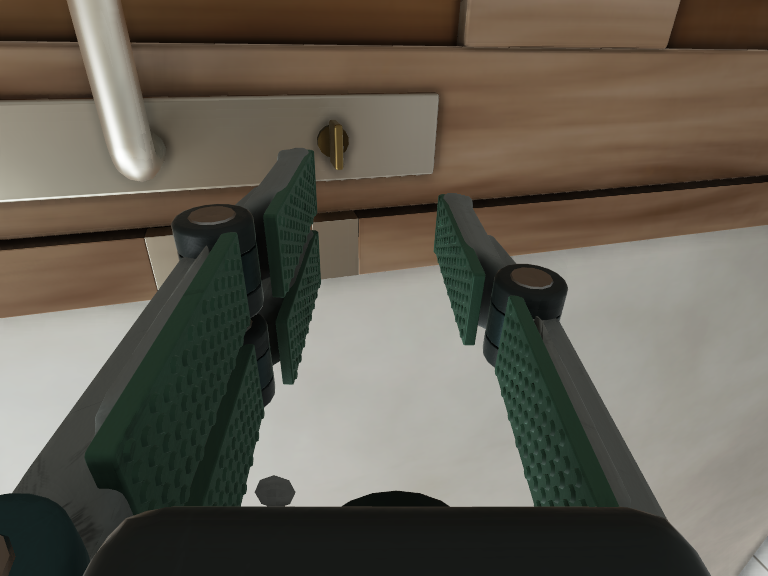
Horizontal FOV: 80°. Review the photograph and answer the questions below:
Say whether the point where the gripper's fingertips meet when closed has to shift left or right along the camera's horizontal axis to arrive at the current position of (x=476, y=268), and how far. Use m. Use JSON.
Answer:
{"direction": "right", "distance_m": 0.030}

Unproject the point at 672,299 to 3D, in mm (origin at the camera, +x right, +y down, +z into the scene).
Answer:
(368, 15, 587)

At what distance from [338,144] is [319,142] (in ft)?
0.071

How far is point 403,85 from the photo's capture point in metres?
0.324

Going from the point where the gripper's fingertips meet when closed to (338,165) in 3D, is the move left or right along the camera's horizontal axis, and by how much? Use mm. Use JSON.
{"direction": "left", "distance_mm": 28}

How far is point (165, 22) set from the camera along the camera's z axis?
27.8cm

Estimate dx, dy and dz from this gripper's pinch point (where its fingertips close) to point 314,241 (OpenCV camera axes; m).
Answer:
(-0.026, -0.003, 0.014)

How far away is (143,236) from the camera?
0.319 metres

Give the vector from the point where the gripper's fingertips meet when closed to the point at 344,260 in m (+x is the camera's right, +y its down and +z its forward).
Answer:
(-0.029, -0.006, 0.196)

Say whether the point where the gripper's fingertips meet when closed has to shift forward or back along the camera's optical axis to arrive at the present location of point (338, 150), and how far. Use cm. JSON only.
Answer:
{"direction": "forward", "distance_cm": 13.0}

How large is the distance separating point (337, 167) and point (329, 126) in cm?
2.9

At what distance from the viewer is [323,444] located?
0.533 metres

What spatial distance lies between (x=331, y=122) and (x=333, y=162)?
26mm

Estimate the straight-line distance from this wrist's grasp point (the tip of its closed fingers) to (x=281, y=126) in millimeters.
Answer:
177

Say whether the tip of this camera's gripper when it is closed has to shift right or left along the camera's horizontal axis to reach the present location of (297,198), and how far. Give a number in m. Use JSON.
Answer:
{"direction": "left", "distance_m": 0.025}

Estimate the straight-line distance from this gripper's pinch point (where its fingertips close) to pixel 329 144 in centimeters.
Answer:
17.2

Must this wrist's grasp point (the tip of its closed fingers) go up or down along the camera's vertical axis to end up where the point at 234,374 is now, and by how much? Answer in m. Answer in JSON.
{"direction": "down", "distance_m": 0.038}

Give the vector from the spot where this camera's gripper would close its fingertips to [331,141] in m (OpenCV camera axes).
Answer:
(-0.033, -0.083, 0.137)

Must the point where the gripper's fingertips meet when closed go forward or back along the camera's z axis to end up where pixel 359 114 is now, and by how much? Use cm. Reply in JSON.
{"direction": "forward", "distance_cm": 14.6}

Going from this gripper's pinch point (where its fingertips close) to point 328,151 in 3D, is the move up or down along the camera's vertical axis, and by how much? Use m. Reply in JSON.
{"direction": "up", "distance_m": 0.080}
